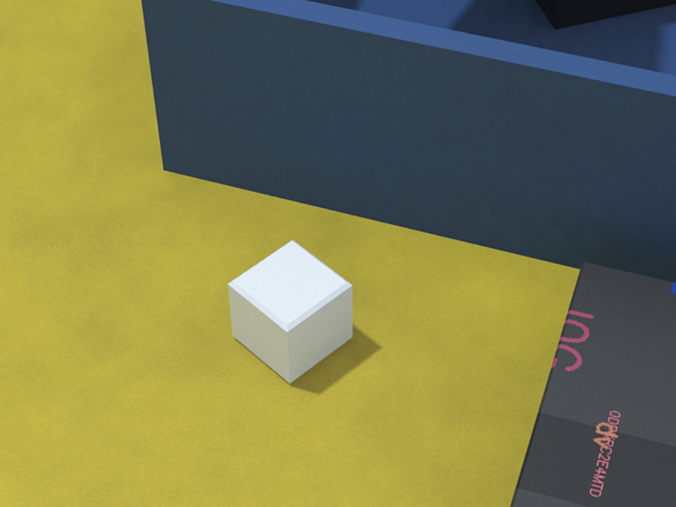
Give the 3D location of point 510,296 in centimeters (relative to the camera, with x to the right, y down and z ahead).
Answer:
(5.3, 1.3, 44.7)

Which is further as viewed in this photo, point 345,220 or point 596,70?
point 345,220

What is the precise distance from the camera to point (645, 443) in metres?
0.373

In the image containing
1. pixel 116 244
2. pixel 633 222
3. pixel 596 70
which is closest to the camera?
pixel 596 70

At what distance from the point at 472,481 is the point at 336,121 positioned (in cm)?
11.8

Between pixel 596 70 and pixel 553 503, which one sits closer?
pixel 553 503

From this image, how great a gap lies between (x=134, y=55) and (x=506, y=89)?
169mm

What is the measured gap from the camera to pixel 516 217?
448mm

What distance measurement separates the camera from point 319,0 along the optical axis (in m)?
0.546

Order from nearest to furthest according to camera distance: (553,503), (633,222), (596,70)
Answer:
(553,503) < (596,70) < (633,222)

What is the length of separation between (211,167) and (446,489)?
0.141m

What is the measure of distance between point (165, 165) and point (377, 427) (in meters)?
0.127

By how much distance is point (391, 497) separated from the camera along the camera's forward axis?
397 millimetres

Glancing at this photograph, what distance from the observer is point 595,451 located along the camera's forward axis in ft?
1.219

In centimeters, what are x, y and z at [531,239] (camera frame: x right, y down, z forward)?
(6.0, -0.4, 45.3)

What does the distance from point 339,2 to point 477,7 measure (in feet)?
0.169

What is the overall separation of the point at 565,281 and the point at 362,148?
0.075 m

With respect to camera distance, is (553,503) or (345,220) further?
(345,220)

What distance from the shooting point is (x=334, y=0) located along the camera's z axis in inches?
21.51

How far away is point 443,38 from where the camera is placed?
16.32 inches

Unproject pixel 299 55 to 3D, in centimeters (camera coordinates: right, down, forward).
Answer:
(-1.1, -5.8, 43.1)

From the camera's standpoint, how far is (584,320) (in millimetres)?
402

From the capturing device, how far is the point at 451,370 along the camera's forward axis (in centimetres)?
42.7
